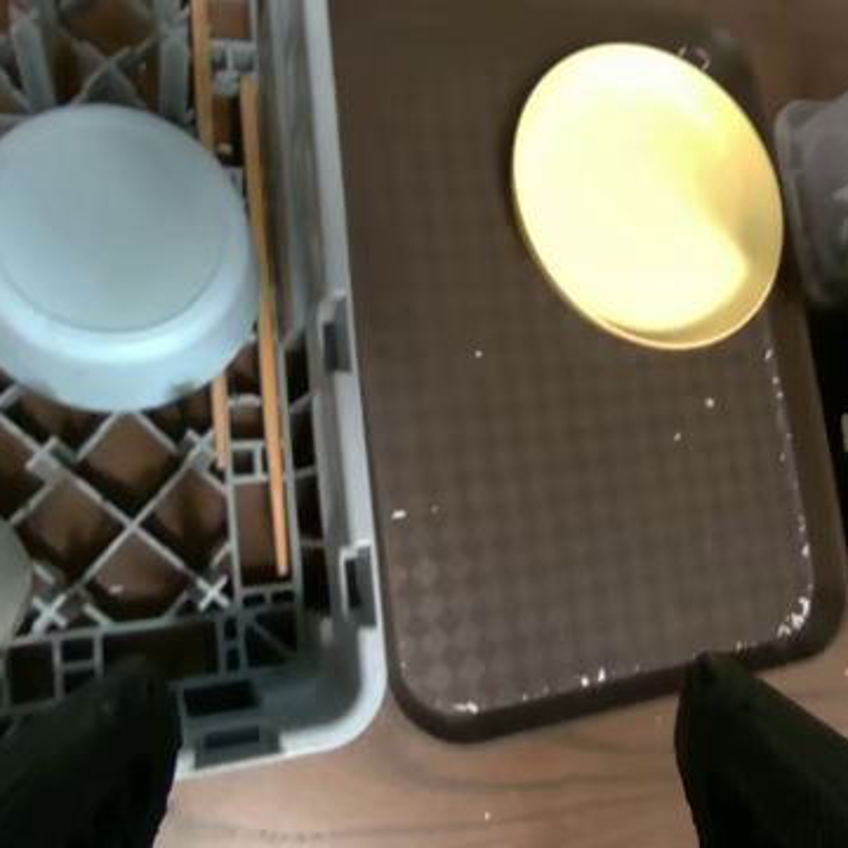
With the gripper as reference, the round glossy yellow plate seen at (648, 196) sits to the right.
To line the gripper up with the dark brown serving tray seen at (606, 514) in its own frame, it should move 11cm to the right and 16cm down.
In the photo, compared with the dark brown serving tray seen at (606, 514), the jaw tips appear lower.
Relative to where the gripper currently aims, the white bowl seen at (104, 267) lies 11cm to the left and 0cm up.
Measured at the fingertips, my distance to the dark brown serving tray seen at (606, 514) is 35cm.
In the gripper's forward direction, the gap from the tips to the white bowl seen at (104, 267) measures 19cm.
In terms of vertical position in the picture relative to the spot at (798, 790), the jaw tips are further up.
